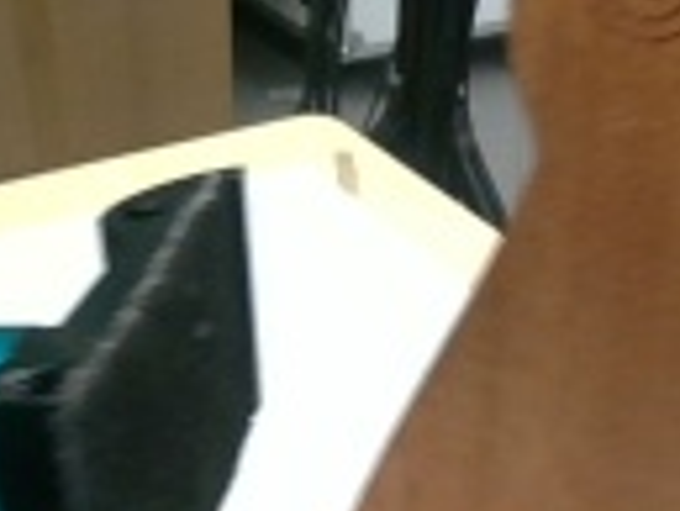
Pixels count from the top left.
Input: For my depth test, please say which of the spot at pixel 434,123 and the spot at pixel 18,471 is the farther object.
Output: The spot at pixel 434,123.
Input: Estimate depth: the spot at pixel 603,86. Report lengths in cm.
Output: 10.1 cm.
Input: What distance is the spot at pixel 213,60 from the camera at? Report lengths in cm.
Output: 223.3 cm.
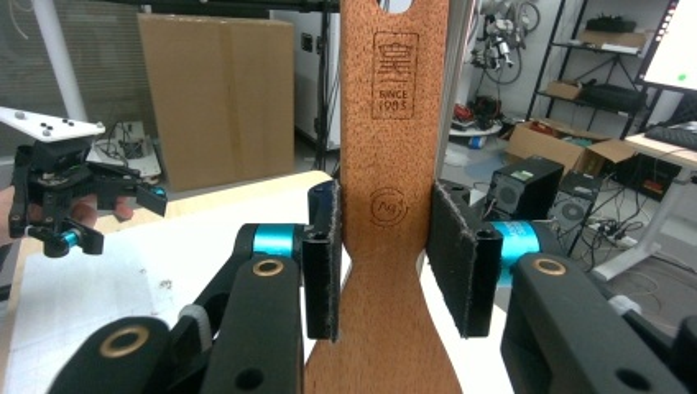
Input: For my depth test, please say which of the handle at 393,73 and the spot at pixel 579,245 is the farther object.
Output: The spot at pixel 579,245.
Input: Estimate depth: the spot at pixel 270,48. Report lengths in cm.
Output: 194.6 cm.
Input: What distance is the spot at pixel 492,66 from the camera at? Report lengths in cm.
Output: 271.7 cm.
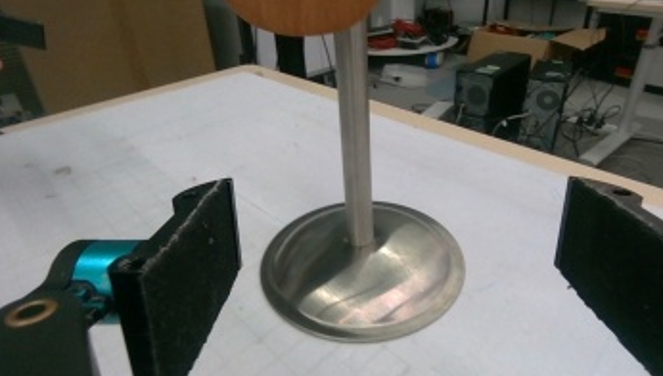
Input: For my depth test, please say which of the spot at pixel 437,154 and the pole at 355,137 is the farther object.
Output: The spot at pixel 437,154.
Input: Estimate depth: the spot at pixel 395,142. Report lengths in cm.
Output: 47.6 cm.
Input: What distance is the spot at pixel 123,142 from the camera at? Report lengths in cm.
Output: 52.6 cm.
